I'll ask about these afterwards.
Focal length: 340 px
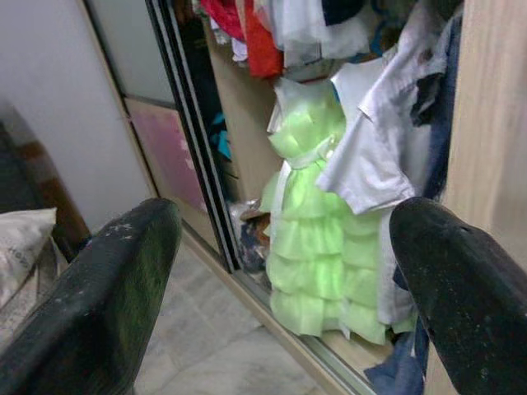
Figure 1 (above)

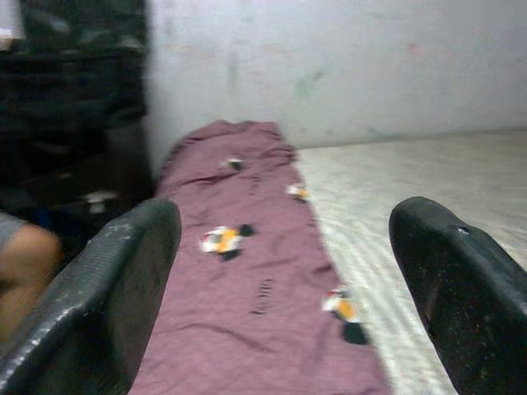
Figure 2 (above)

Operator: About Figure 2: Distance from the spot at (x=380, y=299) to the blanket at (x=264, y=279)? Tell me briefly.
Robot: Roughly 219 mm.
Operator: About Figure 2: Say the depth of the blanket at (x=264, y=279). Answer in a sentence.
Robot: Its depth is about 654 mm.
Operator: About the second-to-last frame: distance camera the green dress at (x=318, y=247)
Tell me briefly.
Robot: Roughly 774 mm from the viewpoint.
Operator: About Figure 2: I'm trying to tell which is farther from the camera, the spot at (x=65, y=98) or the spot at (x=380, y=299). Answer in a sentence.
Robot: My answer is the spot at (x=65, y=98).
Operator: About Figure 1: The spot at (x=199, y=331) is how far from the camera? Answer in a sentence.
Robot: It's roughly 1082 mm from the lens.
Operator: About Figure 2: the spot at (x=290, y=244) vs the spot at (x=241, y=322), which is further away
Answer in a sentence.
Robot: The spot at (x=290, y=244) is deeper.
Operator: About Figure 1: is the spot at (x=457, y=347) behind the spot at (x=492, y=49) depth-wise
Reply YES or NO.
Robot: NO.
